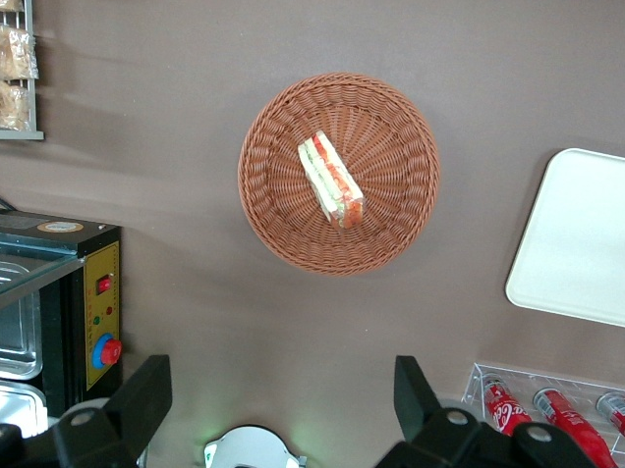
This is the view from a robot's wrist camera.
Depth estimate for the point at (493, 158), please. Answer in millimetres. Number only.

591

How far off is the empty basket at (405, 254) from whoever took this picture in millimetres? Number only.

Not in the image

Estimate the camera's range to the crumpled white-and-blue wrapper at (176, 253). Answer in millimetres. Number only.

Crumpled white-and-blue wrapper not found

Pick the farther one: the point at (261, 406) or the point at (428, 126).

point at (261, 406)

Does this frame include the basket?

Yes

